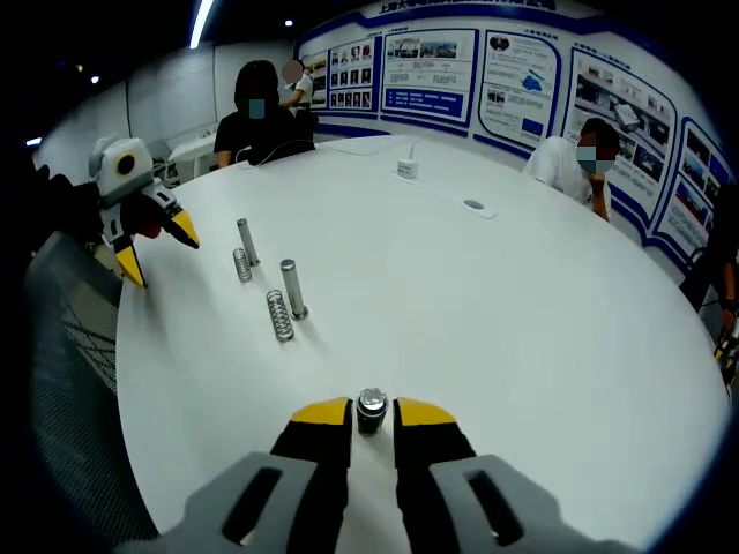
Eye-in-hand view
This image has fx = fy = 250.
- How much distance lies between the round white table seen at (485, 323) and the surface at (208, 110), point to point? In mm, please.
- 4786 millimeters
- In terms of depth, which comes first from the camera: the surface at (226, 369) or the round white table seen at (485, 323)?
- the surface at (226, 369)
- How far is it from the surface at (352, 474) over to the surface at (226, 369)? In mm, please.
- 125 millimeters
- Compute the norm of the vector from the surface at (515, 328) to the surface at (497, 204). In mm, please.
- 329 millimeters
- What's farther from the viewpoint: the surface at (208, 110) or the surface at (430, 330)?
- the surface at (208, 110)
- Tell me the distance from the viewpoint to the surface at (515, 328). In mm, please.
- 208 millimeters
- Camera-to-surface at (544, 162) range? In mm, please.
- 760 millimeters
